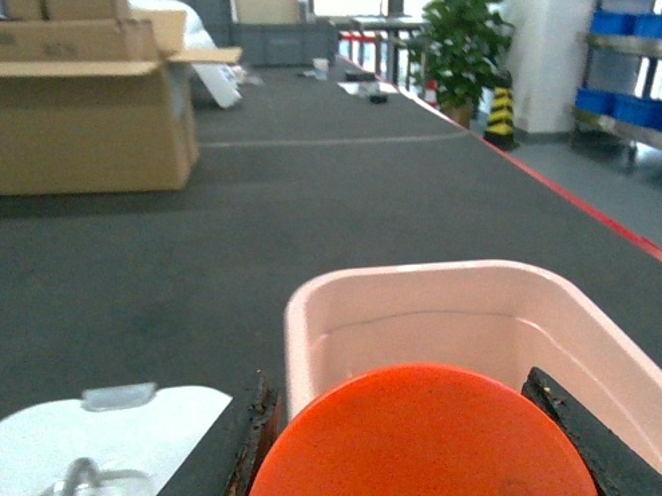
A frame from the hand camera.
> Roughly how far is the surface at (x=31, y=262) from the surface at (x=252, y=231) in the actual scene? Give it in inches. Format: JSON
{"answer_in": 13.4}
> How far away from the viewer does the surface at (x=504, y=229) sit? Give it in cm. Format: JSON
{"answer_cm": 94.3}
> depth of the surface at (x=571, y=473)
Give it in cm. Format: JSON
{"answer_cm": 7.2}
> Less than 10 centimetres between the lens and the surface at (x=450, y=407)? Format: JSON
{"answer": true}
